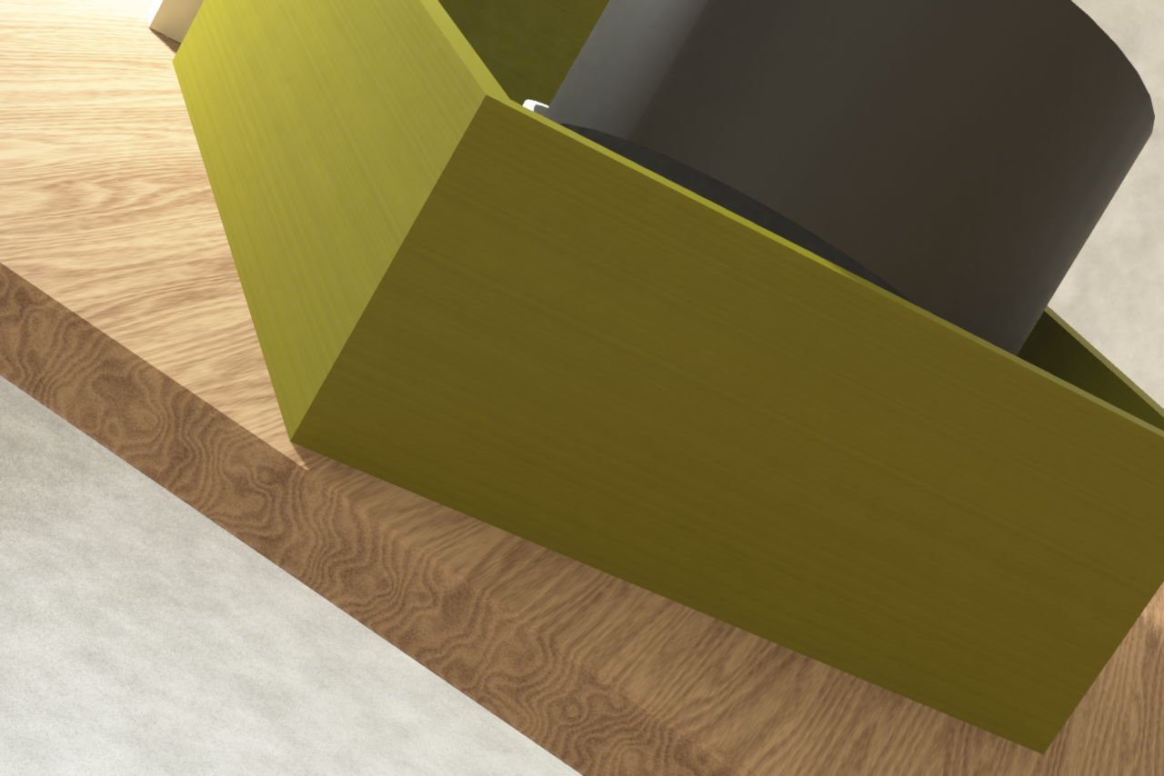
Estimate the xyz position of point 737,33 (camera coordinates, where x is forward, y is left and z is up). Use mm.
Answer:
(764, -52, 119)

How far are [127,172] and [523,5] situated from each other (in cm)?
27.1

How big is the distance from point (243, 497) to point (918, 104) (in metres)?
0.258

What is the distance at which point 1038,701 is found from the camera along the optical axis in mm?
793

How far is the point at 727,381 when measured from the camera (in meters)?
0.710

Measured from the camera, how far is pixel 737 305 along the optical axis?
0.699 meters

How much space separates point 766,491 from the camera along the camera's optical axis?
0.730 meters

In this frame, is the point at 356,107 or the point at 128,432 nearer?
the point at 128,432

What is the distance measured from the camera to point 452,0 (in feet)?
3.418

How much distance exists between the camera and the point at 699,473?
2.365 ft

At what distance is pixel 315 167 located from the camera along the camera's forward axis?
77.1 cm

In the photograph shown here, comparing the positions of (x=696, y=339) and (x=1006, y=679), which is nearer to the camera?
(x=696, y=339)

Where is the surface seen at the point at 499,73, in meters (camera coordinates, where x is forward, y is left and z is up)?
(1.062, 0.038, 0.146)

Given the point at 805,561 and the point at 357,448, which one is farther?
the point at 805,561

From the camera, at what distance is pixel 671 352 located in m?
0.701

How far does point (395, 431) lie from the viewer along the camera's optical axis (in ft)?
2.258

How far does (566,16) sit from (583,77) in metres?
0.260

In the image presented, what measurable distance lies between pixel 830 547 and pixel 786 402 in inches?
2.25

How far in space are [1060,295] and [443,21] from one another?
10.047 ft

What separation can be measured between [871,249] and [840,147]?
0.035m

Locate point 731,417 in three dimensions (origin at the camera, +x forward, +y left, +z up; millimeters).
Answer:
(715, -47, -9)
